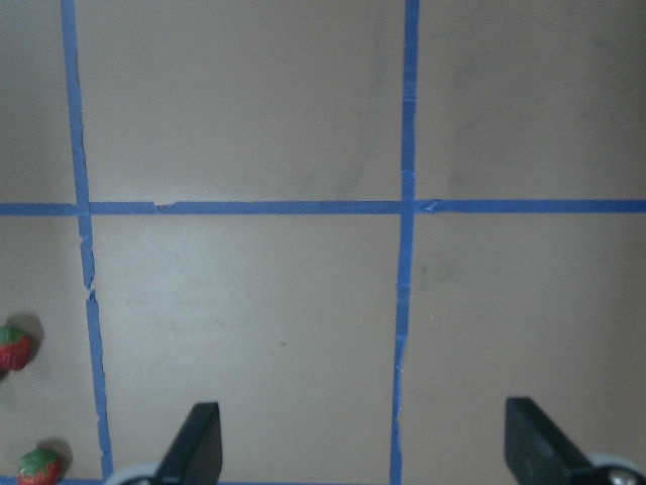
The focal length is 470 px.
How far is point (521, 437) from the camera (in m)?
0.13
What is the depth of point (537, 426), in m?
0.13
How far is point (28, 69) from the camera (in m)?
0.34
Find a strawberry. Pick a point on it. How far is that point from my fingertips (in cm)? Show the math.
Where the fingertips would meet: at (360, 412), depth ≈ 16.0 cm
Strawberry: at (14, 341), depth ≈ 35.4 cm
Forward = object depth - fingertip depth = 35.4 - 16.0 = 19.4 cm
Right of the fingertips ≈ -24.7 cm
Down from the fingertips ≈ 1.6 cm
Straight-line distance = sqrt(forward^2 + right^2 + down^2) = sqrt(19.4^2 + (-24.7)^2 + 1.6^2) = 31.4 cm
